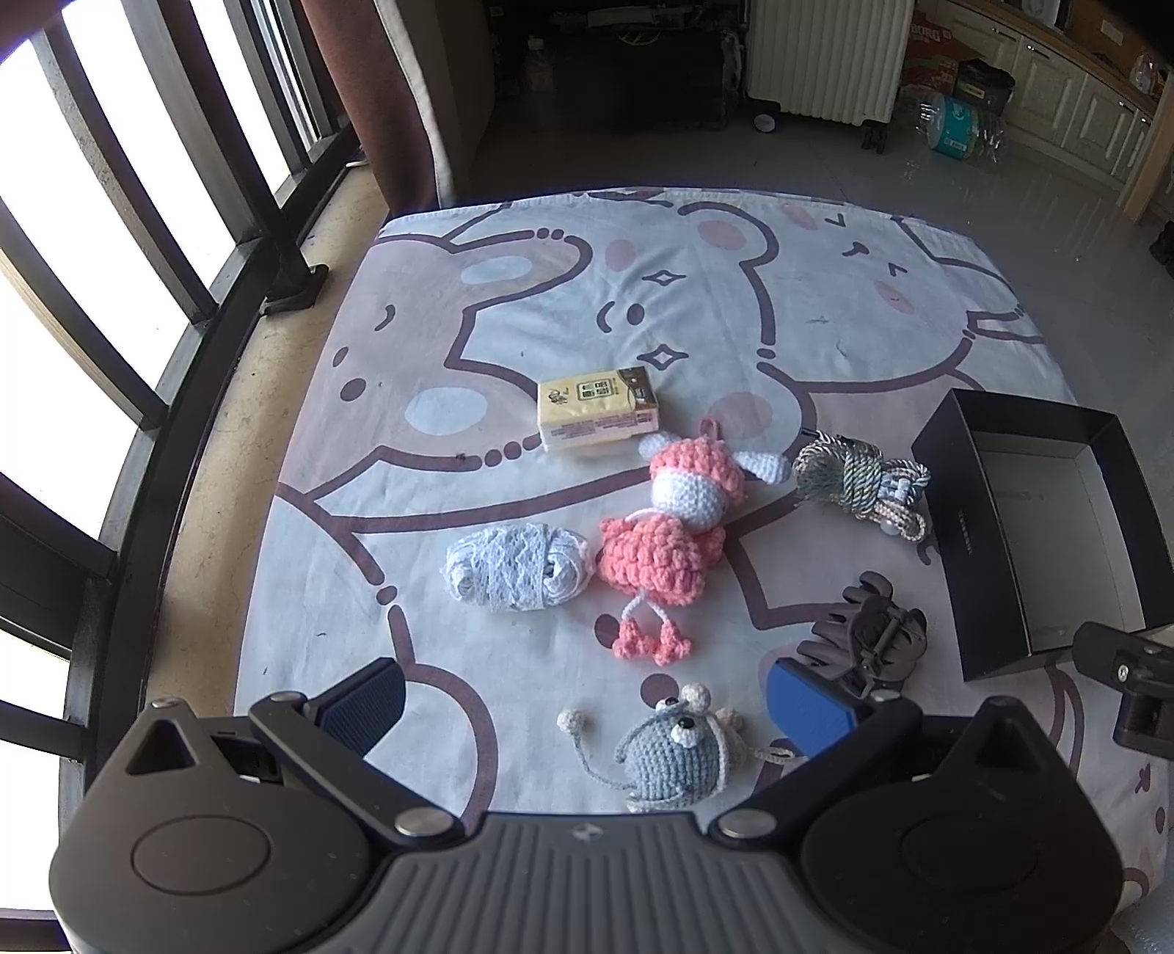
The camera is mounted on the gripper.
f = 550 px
Which way, up or down in the image, would the grey crochet mouse at (671,752) have to slide to end up at the yellow tissue pack at (596,408)?
1. up
2. down
1
If the robot picked up the grey crochet mouse at (671,752), which way would it have to carry it in the image to reach the cloth at (719,307), down or up?
1. down
2. up
2
Does sliding the cloth at (719,307) across to the grey crochet mouse at (671,752) bring it closer to the camera or take it farther from the camera?
1. farther
2. closer
2
Which way, up or down in the image, would the pink crochet doll at (669,533) have to slide to end up at the grey crochet mouse at (671,752)?
1. down
2. up
1
